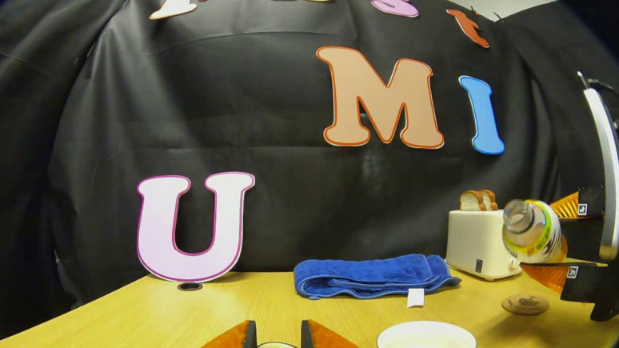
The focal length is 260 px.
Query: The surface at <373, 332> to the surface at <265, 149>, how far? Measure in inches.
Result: 20
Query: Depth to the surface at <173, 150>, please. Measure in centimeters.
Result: 62
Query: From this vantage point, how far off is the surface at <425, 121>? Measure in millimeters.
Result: 673
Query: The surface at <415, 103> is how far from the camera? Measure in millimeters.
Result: 666
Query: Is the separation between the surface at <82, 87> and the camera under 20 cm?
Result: no
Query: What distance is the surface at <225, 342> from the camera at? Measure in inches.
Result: 4
